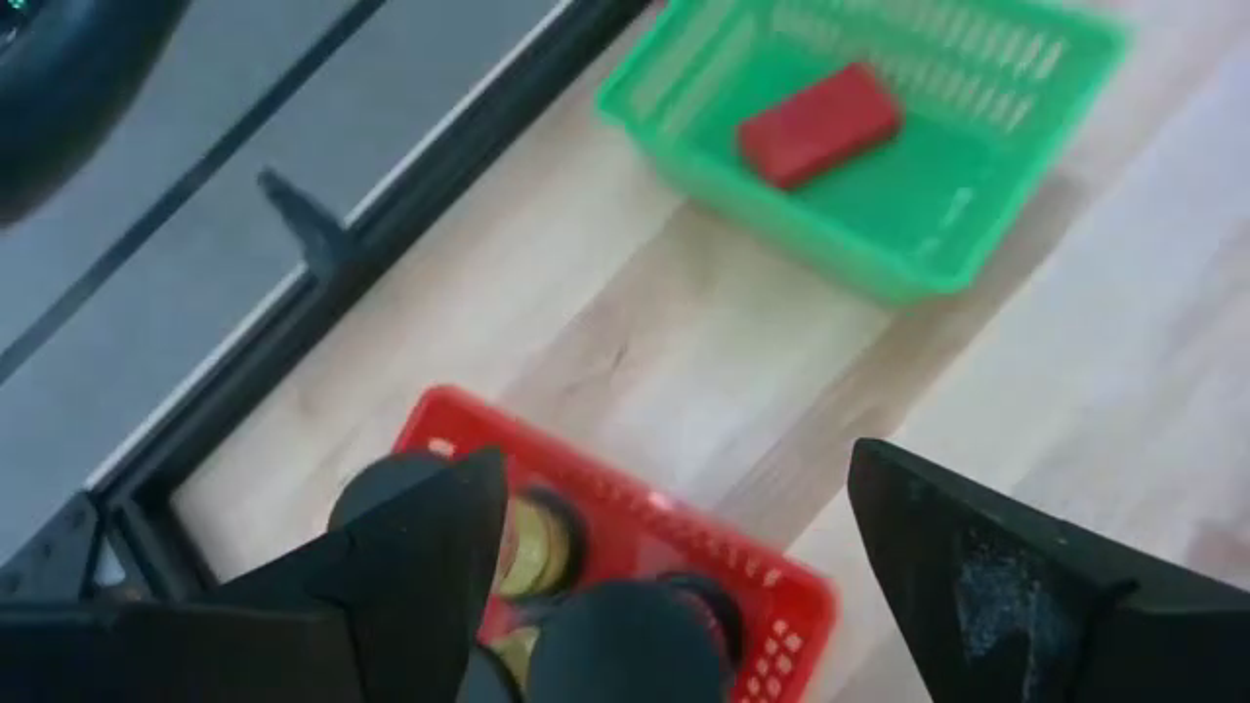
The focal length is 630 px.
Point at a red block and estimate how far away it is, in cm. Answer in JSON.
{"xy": [840, 118], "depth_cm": 26.5}
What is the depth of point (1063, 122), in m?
0.20
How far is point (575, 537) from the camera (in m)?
0.21
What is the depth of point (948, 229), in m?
0.26
